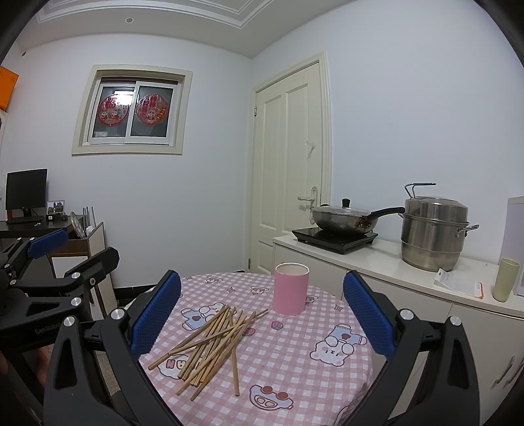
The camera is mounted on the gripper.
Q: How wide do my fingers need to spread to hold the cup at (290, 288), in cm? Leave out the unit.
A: 7.8
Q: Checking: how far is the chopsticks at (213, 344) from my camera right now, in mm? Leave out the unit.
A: 311
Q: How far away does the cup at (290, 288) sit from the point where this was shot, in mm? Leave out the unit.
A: 424
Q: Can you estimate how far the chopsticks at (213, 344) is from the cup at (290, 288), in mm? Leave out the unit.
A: 206
